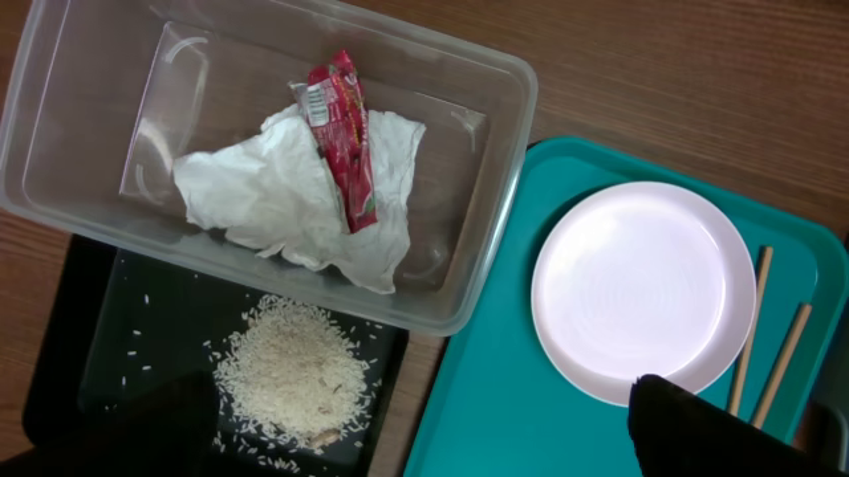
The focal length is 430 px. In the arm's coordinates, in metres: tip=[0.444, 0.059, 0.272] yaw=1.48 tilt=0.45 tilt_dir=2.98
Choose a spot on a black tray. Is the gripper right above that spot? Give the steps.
Black tray: at (190, 310)
Going straight down, the gripper lands at: (414, 275)
Error right in the picture ~ -0.192 m
Error up in the picture ~ -0.032 m
Picture right, in the arm's axes = (cos(yaw), sin(yaw)) = (cos(1.48), sin(1.48)) = (0.091, 0.996)
Picture up, in the arm's axes = (-sin(yaw), cos(yaw)) = (-0.996, 0.091)
Move = error right * picture right + error up * picture up = -0.192 * (0.091, 0.996) + (-0.032) * (-0.996, 0.091) = (0.014, -0.194) m
Goal = tip + move = (0.444, 0.059) + (0.014, -0.194) = (0.458, -0.135) m
Distance to move = sqrt(0.014**2 + (-0.194)**2) = 0.195 m
Lined up (within 0.02 m)? 0.195 >= 0.02, so no
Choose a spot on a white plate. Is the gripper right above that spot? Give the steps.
White plate: at (644, 285)
Going straight down, the gripper lands at: (414, 275)
Error right in the picture ~ 0.198 m
Error up in the picture ~ -0.006 m
Picture right, in the arm's axes = (cos(yaw), sin(yaw)) = (cos(1.48), sin(1.48)) = (0.091, 0.996)
Picture up, in the arm's axes = (-sin(yaw), cos(yaw)) = (-0.996, 0.091)
Move = error right * picture right + error up * picture up = 0.198 * (0.091, 0.996) + (-0.006) * (-0.996, 0.091) = (0.024, 0.197) m
Goal = tip + move = (0.444, 0.059) + (0.024, 0.197) = (0.468, 0.256) m
Distance to move = sqrt(0.024**2 + 0.197**2) = 0.198 m
Lined up (within 0.02 m)? 0.198 >= 0.02, so no
